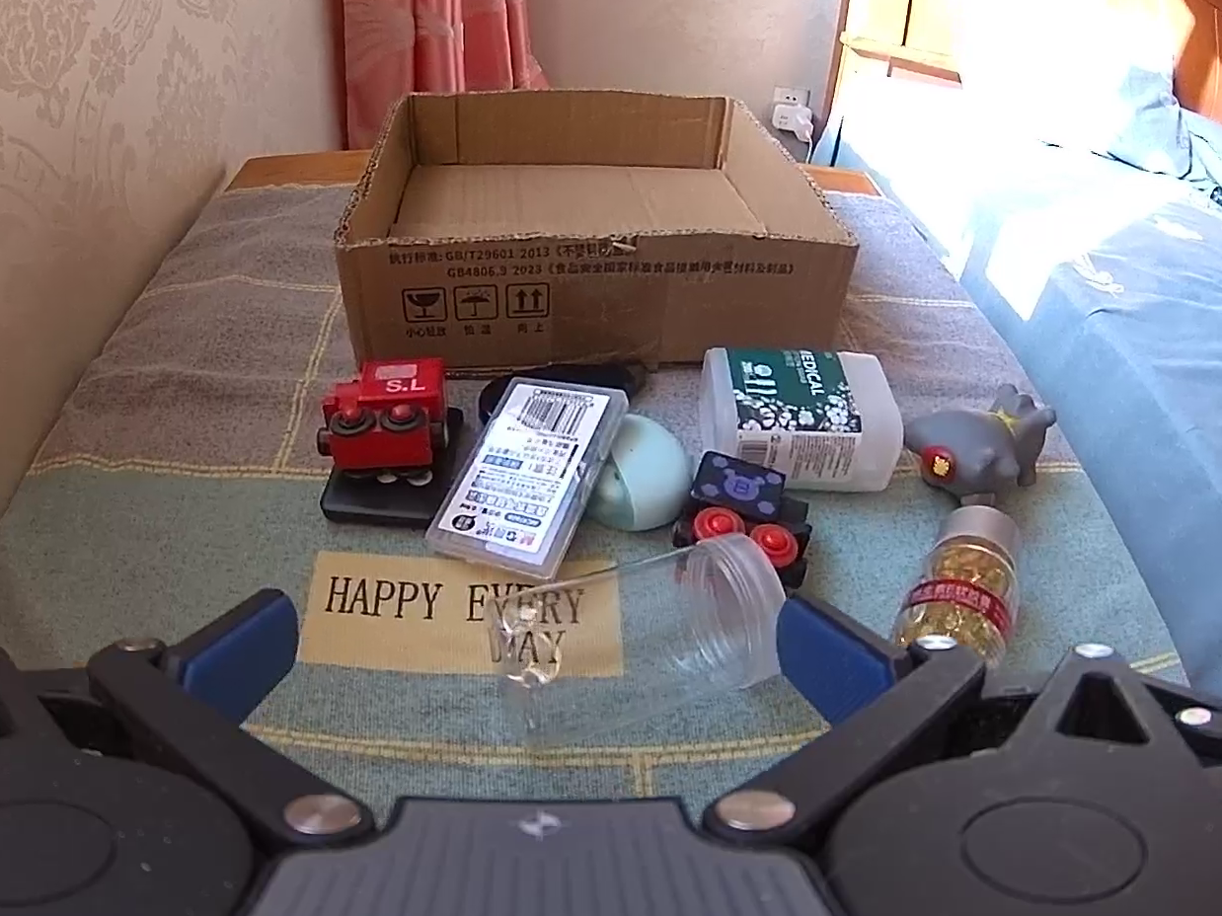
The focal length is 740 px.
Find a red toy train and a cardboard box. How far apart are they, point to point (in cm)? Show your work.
Red toy train: at (385, 421), depth: about 28.9 cm
Cardboard box: at (587, 261), depth: about 32.7 cm
Offset across the image: about 11.0 cm
Depth offset = 32.7 - 28.9 = 3.8 cm
Total distance = sqrt(offset across the image^2 + depth offset^2) = sqrt(11.0^2 + 3.8^2) = 11.6 cm
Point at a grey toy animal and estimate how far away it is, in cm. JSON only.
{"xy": [971, 452], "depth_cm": 28.0}
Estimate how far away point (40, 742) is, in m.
0.06
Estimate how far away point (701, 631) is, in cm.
26.3
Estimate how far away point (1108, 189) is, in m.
0.97
